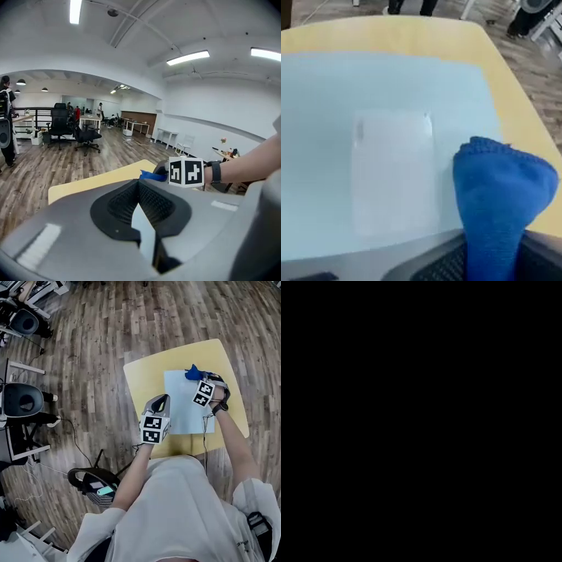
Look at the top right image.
Estimate how far from the lens the spot at pixel (417, 11) is.
Options: 1.65 m | 1.13 m | 2.40 m | 3.49 m
1.65 m
Depth check: is the spot at pixel (556, 132) in front of the spot at pixel (478, 51) from the camera's point of view?
Options: Yes | No
No
If I'm looking through this camera, how far away is the spot at pixel (559, 65)?
Options: 3.37 m | 1.79 m
1.79 m
Tell me how far into the scene the spot at pixel (513, 2) sits, measured from the camera.
Options: 1.38 m | 2.52 m
2.52 m
Camera distance of the spot at pixel (546, 106)?
Options: 2.30 m | 3.92 m | 6.68 m | 1.35 m
1.35 m
The spot at pixel (407, 1): more than 0.84 m from the lens or not?
Options: No | Yes
Yes
